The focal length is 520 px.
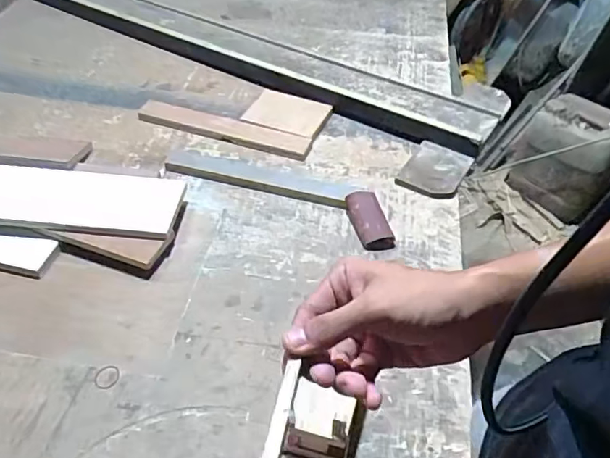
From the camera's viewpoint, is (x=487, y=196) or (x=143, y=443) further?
(x=487, y=196)

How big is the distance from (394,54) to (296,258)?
0.718 m

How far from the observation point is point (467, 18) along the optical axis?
78.53 inches

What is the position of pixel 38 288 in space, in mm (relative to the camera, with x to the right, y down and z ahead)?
(-403, 90, 793)

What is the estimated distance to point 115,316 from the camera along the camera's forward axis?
2.520 feet

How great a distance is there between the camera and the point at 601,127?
66.96 inches

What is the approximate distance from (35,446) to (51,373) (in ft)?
0.322

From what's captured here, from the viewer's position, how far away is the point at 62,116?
1.119m

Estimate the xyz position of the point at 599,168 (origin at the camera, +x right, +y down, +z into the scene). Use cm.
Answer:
(94.6, -19.4, 168.5)

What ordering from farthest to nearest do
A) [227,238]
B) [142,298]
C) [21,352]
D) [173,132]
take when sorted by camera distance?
[173,132], [227,238], [142,298], [21,352]

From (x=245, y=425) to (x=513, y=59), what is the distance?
176.6 centimetres

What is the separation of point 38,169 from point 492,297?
33.39 inches

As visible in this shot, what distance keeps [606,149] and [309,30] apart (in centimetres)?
98.9

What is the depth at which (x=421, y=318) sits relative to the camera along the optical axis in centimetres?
31.3

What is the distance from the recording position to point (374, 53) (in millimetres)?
1323

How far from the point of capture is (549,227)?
1.867 metres

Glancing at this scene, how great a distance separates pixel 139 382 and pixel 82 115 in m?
0.655

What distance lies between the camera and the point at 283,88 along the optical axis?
116.9 cm

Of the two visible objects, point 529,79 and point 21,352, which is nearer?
point 21,352

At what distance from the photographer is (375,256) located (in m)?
0.865

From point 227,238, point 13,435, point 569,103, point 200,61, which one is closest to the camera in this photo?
point 13,435

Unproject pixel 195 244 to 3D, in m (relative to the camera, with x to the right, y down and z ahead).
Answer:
(-0.180, 0.026, 0.865)

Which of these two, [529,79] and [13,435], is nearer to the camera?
[13,435]
